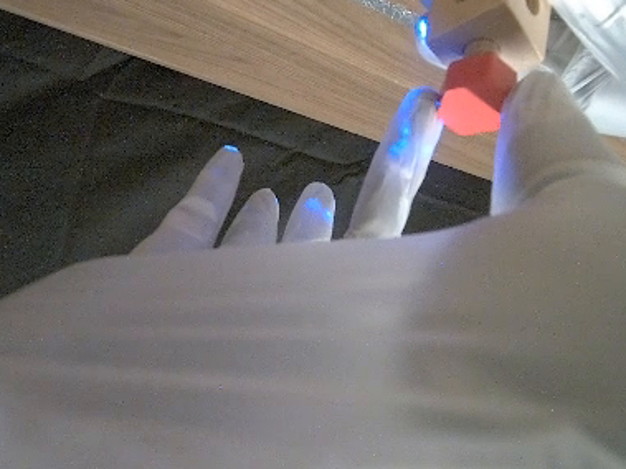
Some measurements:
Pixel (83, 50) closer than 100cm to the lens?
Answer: yes
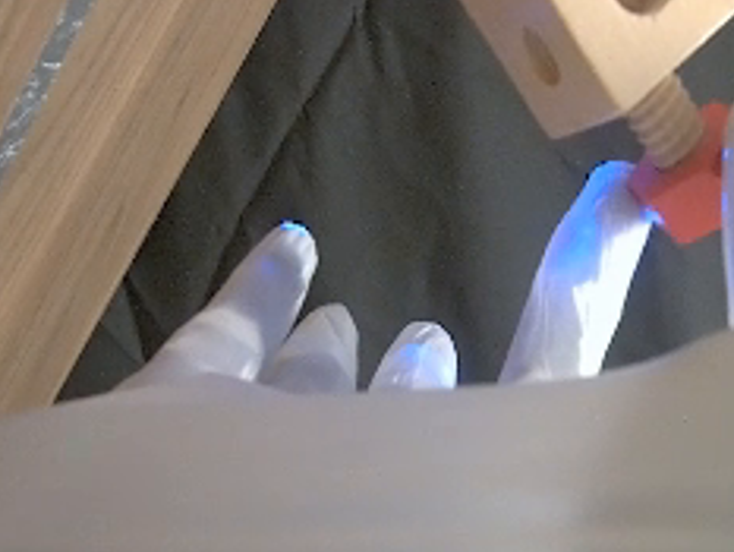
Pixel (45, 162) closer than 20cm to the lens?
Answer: no
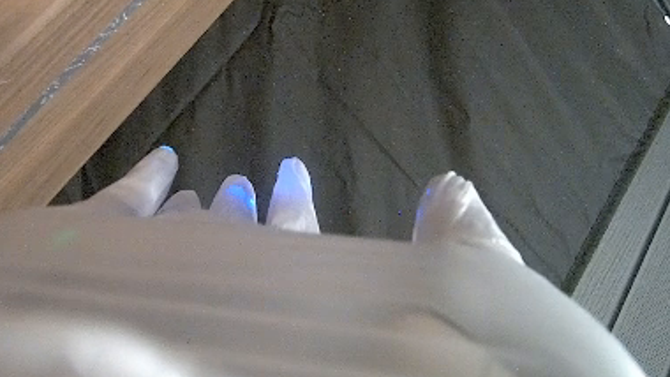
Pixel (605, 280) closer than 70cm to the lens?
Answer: no
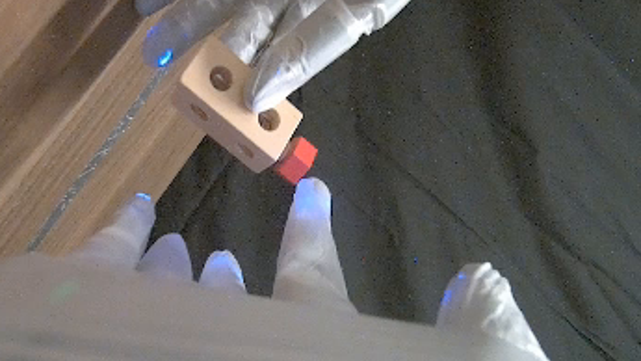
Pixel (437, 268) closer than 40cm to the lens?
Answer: no
